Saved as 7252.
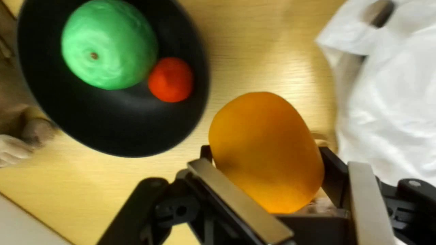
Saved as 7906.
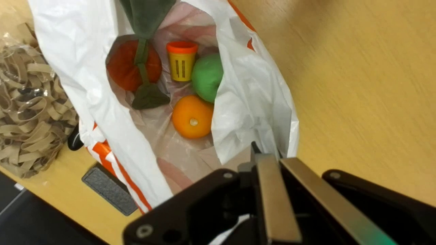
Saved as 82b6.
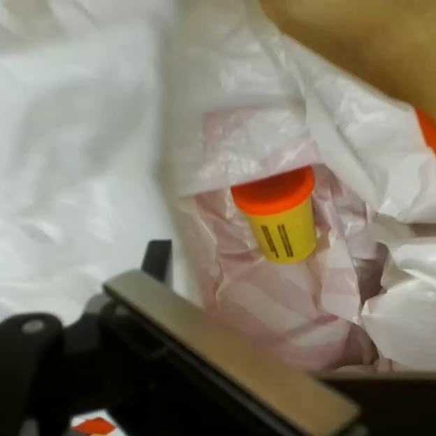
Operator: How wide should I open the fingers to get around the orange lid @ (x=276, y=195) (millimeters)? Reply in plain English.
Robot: Roughly 22 mm.
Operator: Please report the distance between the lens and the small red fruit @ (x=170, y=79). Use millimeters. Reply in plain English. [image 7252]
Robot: That's 229 mm.
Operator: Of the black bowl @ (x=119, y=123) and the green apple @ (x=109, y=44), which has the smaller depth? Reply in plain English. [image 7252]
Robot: I'd say the green apple.
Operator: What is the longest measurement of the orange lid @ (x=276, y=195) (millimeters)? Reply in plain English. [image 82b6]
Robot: That's around 47 mm.
